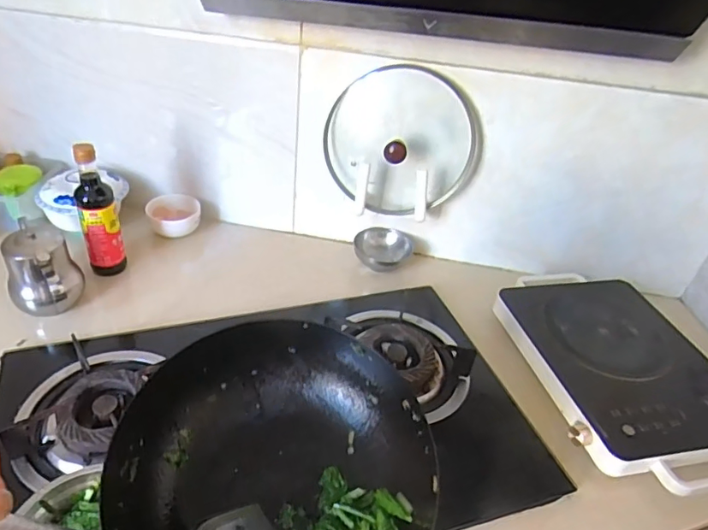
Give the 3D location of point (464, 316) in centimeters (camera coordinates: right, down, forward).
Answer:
(19.8, 9.3, 93.0)

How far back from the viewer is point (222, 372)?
50.7 centimetres

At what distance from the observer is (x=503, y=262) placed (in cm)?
111.5

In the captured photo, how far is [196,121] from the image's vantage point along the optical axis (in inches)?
38.85

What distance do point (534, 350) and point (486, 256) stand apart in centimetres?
33.2

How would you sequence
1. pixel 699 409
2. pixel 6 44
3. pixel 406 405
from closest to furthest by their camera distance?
pixel 406 405
pixel 699 409
pixel 6 44

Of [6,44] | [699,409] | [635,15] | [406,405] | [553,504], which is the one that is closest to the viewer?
[406,405]

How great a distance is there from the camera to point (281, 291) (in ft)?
3.20

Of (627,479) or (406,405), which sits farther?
(627,479)

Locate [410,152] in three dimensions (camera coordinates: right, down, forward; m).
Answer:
(0.105, -0.212, 0.962)

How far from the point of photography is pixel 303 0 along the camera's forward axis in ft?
2.55

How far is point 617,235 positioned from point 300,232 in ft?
2.07

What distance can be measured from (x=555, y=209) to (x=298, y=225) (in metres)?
0.52

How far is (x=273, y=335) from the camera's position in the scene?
0.52 m

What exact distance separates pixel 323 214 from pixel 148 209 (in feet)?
1.19

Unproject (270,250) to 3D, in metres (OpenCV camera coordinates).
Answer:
(-0.175, -0.030, 1.053)

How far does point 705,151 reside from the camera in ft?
2.99

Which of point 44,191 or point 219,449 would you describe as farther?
point 44,191

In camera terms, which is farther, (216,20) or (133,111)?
(133,111)

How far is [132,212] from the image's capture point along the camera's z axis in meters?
1.06

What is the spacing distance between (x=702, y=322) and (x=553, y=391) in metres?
0.43

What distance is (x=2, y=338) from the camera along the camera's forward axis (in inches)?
30.74

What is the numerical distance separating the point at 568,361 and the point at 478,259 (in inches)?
15.38
